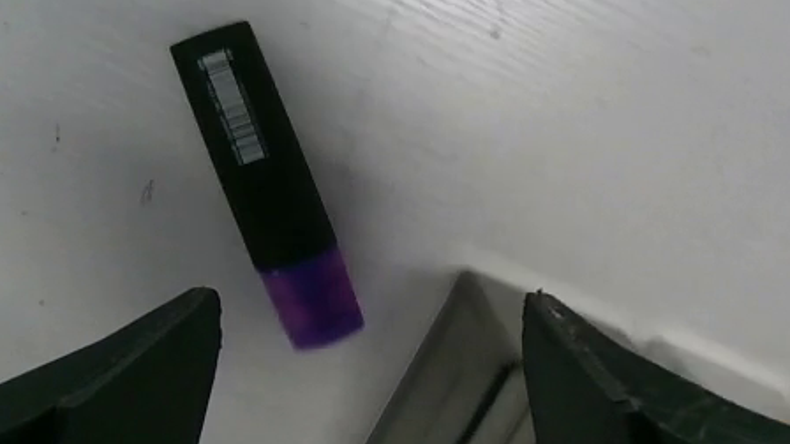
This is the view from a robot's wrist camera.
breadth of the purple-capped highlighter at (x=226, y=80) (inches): 1.0
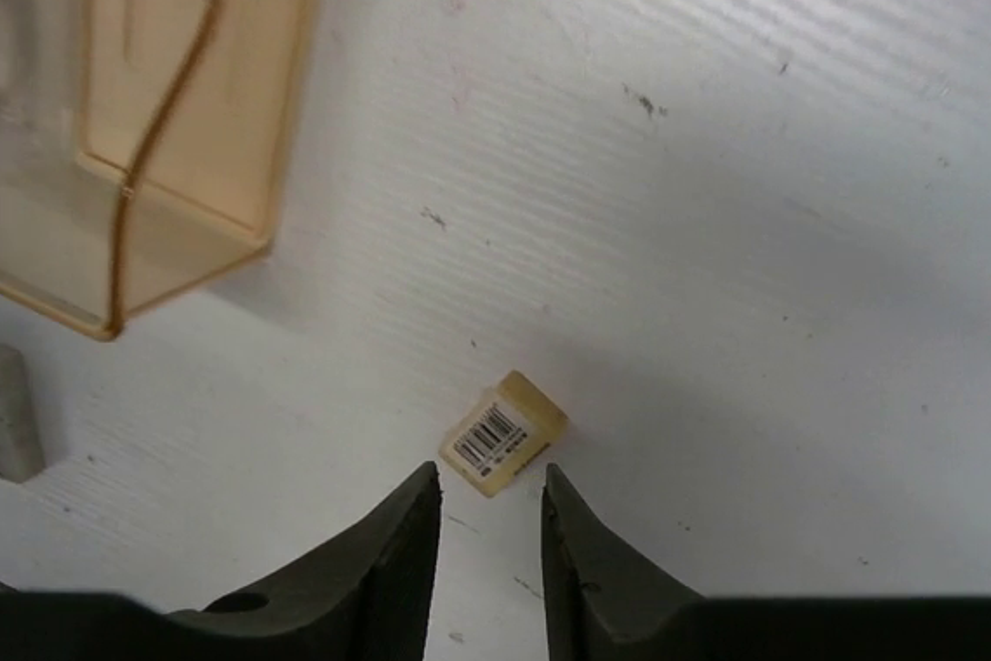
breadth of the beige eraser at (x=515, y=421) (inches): 0.8
